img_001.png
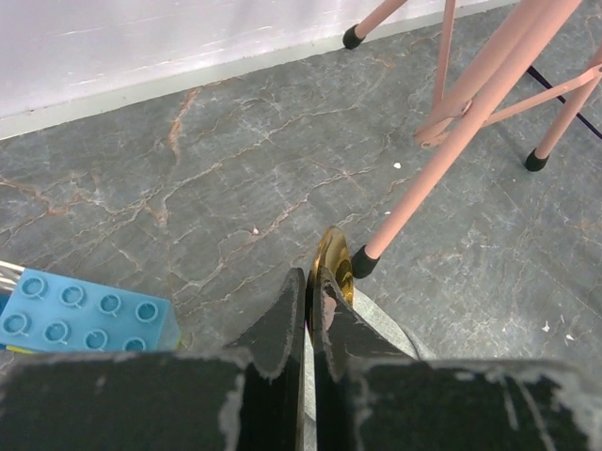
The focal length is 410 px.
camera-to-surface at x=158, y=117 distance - 35.9 cm
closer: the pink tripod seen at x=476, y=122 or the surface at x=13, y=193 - The pink tripod seen at x=476, y=122
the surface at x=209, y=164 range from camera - 35.2 cm
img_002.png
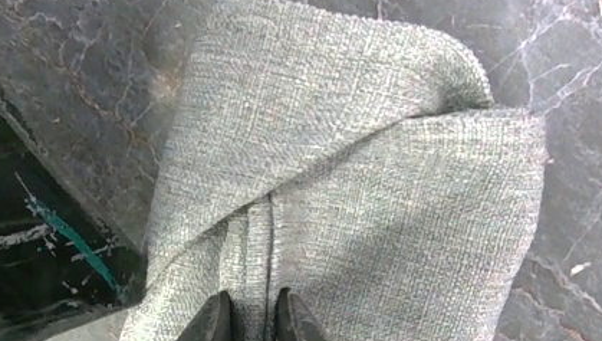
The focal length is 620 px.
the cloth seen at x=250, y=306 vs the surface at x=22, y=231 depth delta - 2.9 cm
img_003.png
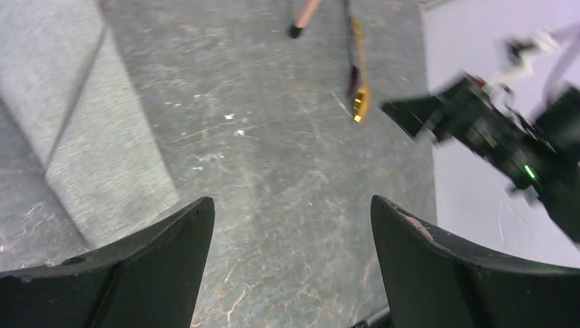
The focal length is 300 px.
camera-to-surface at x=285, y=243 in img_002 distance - 14.2 cm
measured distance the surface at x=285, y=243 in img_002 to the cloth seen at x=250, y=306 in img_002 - 1.7 cm
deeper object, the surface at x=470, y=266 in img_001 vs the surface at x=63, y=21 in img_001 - The surface at x=470, y=266 in img_001
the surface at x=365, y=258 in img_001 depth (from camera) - 32.0 cm
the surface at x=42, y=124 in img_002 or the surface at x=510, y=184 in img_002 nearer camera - The surface at x=510, y=184 in img_002
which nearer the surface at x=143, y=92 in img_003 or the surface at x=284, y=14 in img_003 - The surface at x=143, y=92 in img_003
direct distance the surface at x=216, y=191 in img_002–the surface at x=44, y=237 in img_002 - 3.6 cm
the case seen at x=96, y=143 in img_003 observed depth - 27.3 cm
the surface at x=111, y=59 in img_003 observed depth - 28.5 cm
